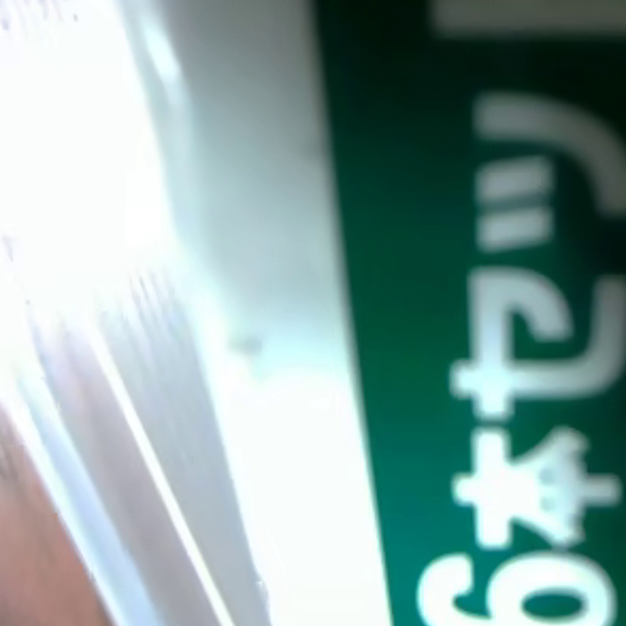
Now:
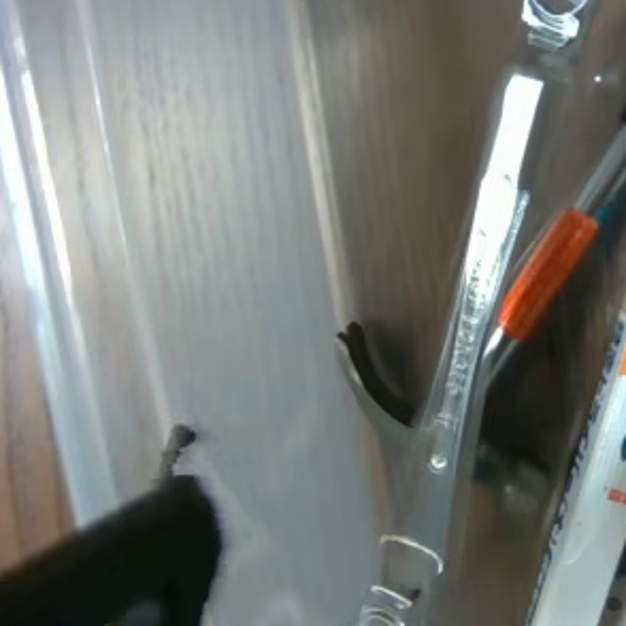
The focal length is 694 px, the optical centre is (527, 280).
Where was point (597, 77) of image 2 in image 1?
out of view
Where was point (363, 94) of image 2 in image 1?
out of view
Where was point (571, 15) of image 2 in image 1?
out of view
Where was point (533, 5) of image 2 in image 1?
out of view
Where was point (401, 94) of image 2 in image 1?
out of view
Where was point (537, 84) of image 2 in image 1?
out of view
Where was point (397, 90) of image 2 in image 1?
out of view
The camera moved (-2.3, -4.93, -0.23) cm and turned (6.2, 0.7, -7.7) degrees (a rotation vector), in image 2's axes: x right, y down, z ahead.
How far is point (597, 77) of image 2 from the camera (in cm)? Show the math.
Same point in image 1: out of view, so can't triangulate
Depth ≈ 18.4 cm
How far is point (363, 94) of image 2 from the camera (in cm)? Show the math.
Same point in image 1: out of view, so can't triangulate
Depth ≈ 18.4 cm
